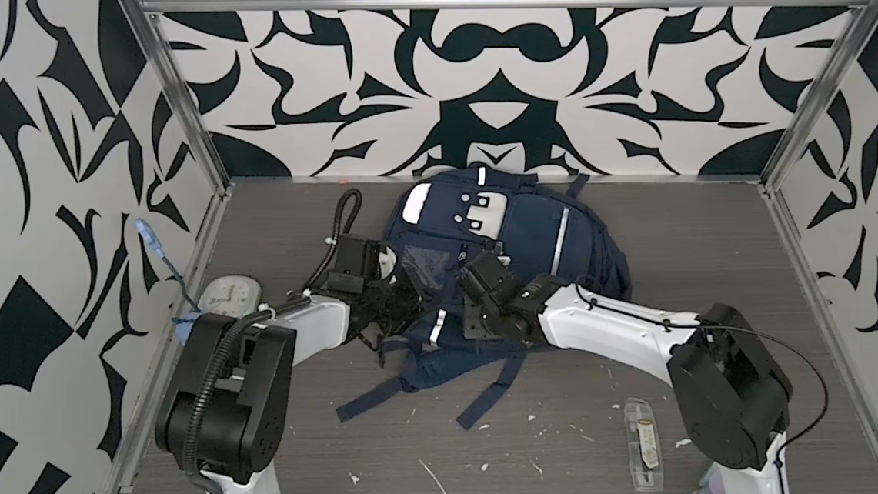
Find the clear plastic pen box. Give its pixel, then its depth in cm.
(645, 461), 85.4 cm
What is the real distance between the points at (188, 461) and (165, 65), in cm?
78.4
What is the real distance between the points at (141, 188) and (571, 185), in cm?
81.6
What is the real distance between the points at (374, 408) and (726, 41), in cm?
88.1
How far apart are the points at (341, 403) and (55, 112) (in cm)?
57.7
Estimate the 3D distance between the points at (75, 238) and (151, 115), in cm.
29.2
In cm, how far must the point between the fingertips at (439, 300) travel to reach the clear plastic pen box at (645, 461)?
39.9
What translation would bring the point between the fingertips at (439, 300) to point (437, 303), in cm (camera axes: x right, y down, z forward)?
-0.3, 0.3, -2.1
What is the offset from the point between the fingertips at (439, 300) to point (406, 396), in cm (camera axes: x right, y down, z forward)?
-5.0, 14.9, -4.6
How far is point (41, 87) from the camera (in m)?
0.763
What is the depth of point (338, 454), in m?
0.879
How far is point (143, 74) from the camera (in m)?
1.012
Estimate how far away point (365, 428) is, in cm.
90.7
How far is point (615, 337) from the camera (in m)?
0.608
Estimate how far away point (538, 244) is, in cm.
103.5
